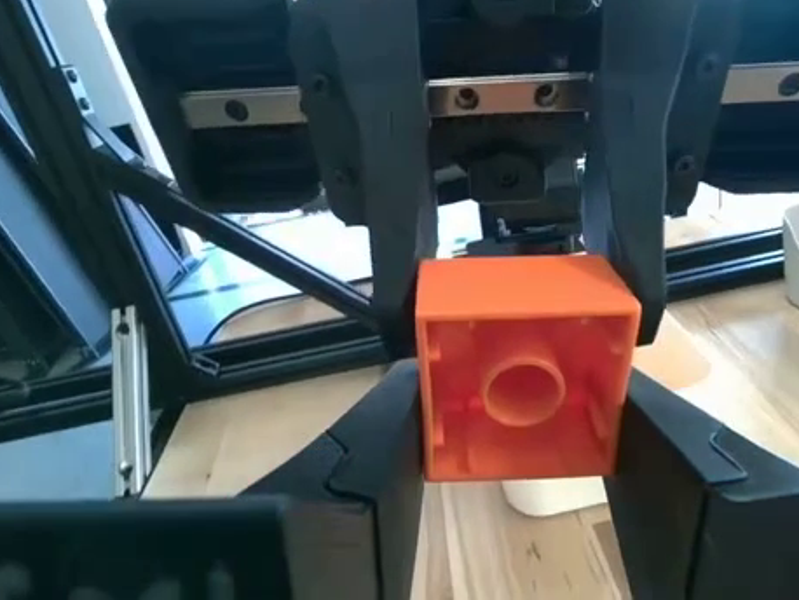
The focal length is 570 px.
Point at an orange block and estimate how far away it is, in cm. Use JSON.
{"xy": [525, 320], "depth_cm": 8.3}
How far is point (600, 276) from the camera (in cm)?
9.4
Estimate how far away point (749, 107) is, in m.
0.135
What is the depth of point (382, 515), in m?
0.065
